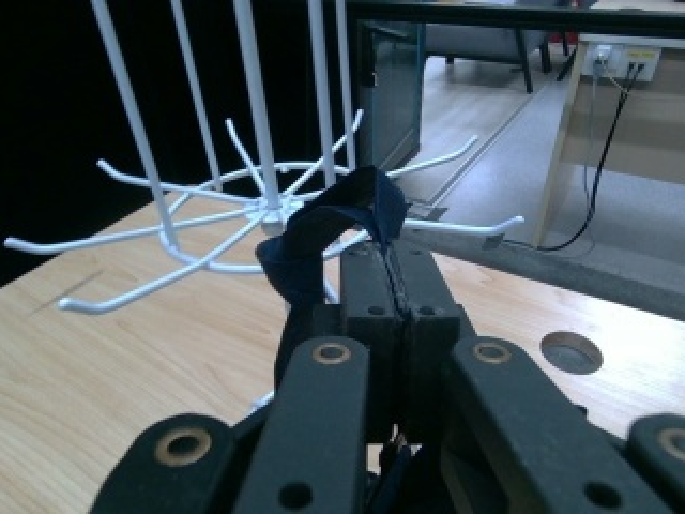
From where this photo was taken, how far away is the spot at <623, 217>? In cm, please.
Depth: 175.9 centimetres.
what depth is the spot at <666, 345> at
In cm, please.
I'd say 39.7 centimetres.
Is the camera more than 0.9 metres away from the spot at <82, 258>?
No.
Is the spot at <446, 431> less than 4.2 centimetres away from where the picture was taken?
No.
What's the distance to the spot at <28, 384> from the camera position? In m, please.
I'd say 0.396 metres.
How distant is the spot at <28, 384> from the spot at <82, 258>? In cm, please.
18.8 centimetres or so.
